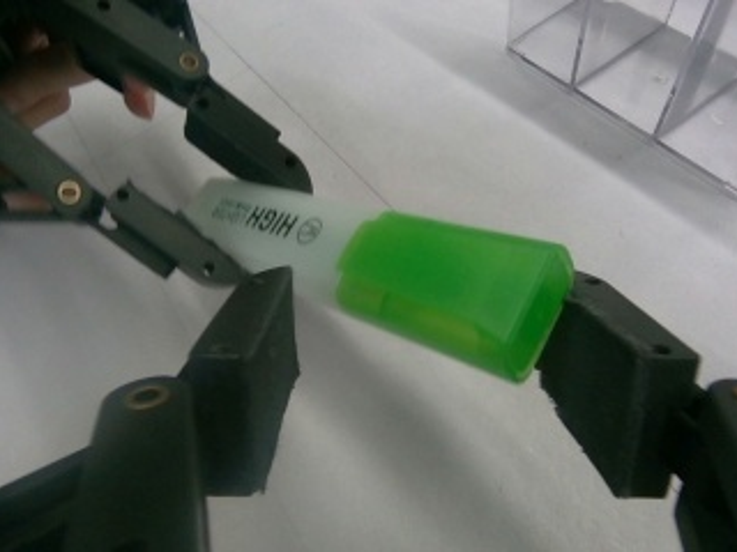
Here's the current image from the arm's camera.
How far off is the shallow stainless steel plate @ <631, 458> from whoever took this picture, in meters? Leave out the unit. not visible
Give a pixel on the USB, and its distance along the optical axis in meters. can't see any USB
Say how far the green cap @ <450, 286> is from the spot at pixel <464, 288>. Give it in meters. Leave out the unit. 0.004
Point to the box, then give the depth in meters. <692, 79>, 0.170 m
what depth is the spot at pixel <694, 189> at
Give it in meters. Leave out the unit. 0.182
Can you estimate how far the spot at pixel <510, 525> is from the spot at pixel <28, 403>, in meters? Leave out the unit. 0.175
